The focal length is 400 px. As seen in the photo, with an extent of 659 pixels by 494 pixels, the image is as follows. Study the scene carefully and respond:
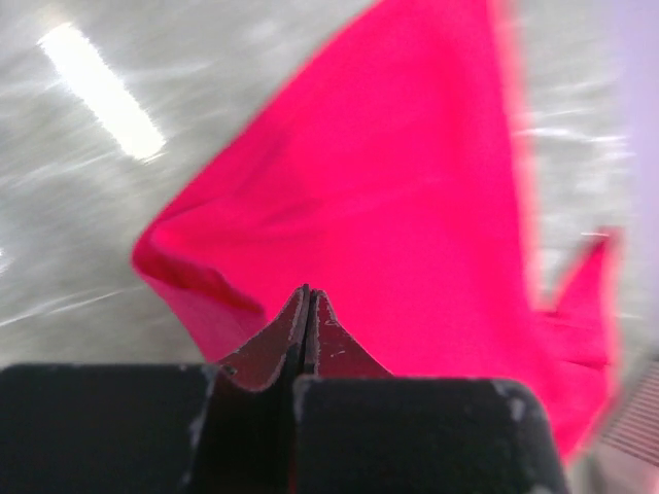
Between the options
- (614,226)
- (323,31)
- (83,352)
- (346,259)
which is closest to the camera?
(83,352)

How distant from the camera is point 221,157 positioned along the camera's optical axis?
0.767 ft

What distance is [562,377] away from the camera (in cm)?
47.3

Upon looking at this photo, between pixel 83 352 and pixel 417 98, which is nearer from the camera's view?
pixel 83 352

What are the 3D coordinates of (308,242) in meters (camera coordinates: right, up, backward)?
(-0.013, 0.005, -0.274)

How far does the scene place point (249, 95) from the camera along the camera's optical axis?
23.5 centimetres

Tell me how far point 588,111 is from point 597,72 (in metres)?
0.040

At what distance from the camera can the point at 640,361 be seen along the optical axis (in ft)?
2.066

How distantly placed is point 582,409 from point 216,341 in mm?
501

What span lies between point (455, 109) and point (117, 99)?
0.793 ft

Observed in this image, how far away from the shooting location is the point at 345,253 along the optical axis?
29.3 centimetres

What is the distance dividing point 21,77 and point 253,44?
116mm

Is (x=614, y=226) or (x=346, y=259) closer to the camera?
(x=346, y=259)

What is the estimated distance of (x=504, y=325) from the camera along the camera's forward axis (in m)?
0.408

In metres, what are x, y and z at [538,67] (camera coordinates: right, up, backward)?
(0.191, 0.166, -0.363)

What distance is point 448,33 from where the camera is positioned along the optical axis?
29.7cm

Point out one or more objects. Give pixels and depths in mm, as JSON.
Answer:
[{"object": "cloth", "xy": [412, 206], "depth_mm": 317}]

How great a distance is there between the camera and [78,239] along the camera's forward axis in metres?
0.204
